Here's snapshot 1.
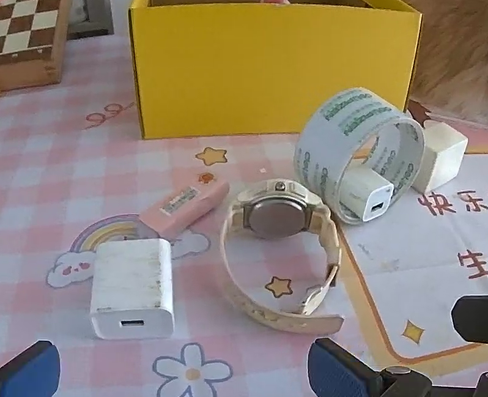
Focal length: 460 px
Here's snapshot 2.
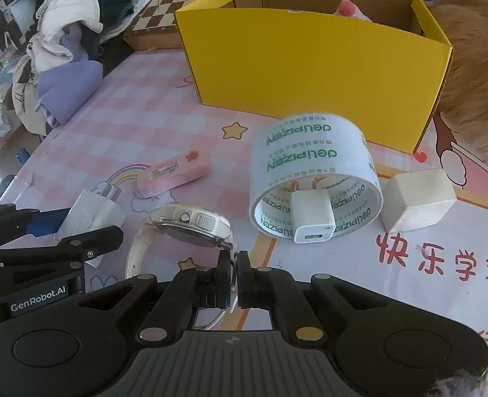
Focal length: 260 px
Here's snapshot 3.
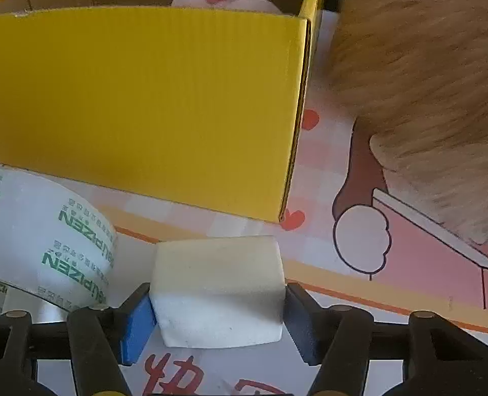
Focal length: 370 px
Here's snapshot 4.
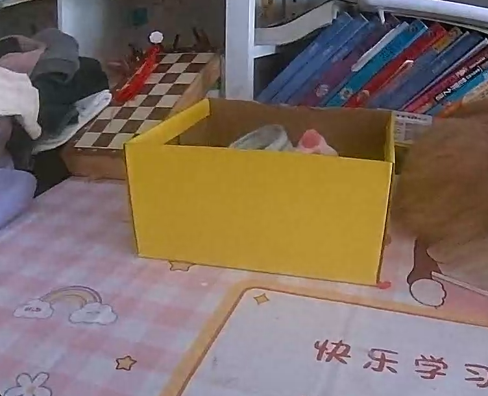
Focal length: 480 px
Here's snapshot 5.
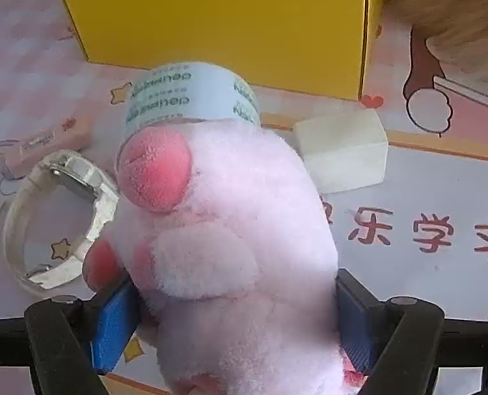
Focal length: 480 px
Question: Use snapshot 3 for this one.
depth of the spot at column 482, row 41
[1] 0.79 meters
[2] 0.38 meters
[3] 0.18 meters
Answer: 3

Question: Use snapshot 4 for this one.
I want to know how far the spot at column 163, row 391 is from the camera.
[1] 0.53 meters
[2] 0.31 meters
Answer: 2

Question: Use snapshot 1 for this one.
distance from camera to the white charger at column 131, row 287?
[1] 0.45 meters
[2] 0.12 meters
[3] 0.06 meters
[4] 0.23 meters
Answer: 4

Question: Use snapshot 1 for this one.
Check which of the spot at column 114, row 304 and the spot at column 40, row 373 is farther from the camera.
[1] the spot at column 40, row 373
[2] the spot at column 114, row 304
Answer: 2

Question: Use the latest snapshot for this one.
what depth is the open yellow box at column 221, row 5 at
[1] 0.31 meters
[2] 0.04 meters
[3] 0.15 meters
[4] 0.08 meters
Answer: 1

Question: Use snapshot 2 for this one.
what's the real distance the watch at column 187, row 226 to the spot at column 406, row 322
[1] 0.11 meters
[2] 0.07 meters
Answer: 1

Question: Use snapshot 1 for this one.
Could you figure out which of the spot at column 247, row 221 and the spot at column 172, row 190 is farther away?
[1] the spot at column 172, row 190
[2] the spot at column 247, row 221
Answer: 1

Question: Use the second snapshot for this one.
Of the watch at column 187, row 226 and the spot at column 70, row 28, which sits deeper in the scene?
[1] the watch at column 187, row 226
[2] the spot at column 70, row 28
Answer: 2

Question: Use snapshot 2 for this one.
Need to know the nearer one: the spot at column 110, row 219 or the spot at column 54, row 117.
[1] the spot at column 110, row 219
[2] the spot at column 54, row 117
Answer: 1

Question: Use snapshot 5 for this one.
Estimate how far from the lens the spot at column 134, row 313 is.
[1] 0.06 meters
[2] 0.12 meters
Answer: 2

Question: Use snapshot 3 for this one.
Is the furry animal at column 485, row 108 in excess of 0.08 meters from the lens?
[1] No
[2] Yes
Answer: 2

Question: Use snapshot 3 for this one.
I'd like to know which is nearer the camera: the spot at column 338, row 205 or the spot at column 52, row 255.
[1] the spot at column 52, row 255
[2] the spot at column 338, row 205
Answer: 1

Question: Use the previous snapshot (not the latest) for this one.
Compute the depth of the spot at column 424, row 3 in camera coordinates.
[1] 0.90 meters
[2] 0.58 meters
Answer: 2

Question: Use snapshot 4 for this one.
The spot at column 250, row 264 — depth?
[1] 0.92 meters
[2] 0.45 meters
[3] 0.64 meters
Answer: 2

